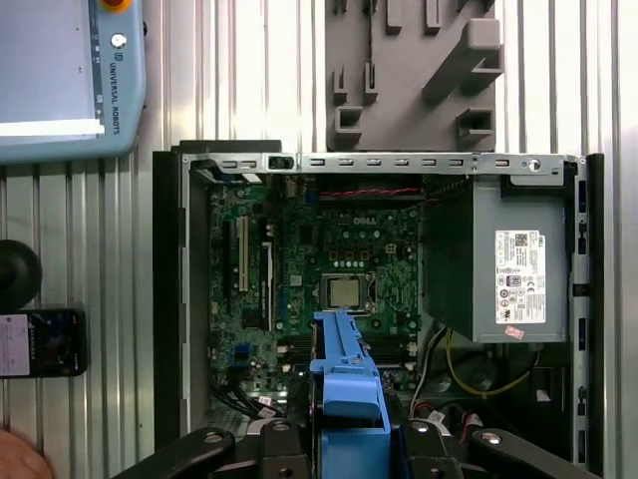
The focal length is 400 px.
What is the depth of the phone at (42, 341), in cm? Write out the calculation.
Actual size ≈ 7.9 cm
Edges: (42, 310), (44, 376)
Size in the image = √((44 - 42)² + (376 - 310)²) = 66 px
Distance = focal length · actual size / size in the image = 400 · 7.9 / 66 = 47.9 cm
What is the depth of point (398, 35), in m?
0.47
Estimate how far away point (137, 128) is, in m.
0.44
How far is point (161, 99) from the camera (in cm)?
47.5
